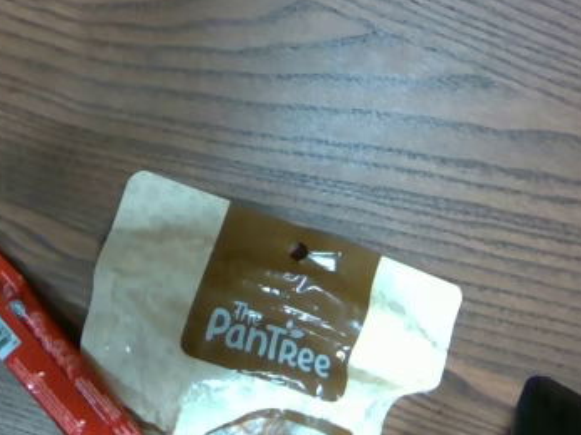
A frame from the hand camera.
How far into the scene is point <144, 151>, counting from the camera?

0.224 metres

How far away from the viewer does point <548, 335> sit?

0.265 metres

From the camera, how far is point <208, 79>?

0.223 metres

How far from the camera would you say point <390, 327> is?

0.237 metres

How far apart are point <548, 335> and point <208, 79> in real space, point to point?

0.192 metres

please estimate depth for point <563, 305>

0.264 metres

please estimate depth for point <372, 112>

0.236 metres

